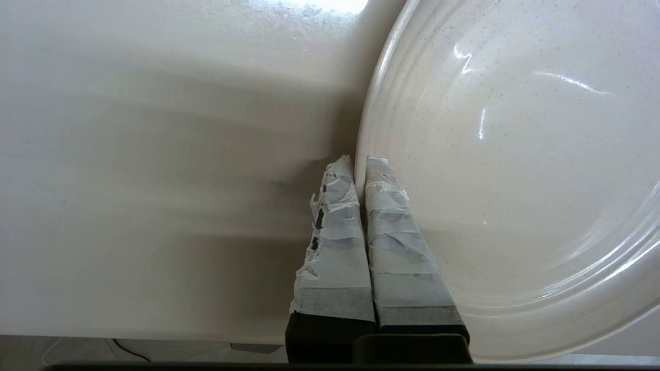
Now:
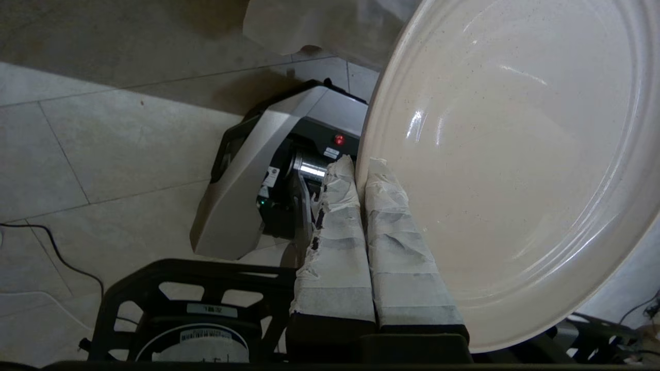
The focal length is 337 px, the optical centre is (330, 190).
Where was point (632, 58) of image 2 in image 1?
out of view
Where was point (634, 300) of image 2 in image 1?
out of view
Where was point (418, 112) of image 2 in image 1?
moved
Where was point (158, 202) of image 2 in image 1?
hidden
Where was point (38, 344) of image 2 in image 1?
out of view
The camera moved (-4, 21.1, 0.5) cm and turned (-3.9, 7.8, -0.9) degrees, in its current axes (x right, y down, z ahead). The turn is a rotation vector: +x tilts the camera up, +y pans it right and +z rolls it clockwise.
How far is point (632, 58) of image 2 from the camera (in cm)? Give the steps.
Same point in image 1: out of view, so can't triangulate
Depth by eye ≈ 13.8 cm
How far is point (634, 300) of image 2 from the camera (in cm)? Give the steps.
Same point in image 1: out of view, so can't triangulate
Depth by eye ≈ 242.4 cm
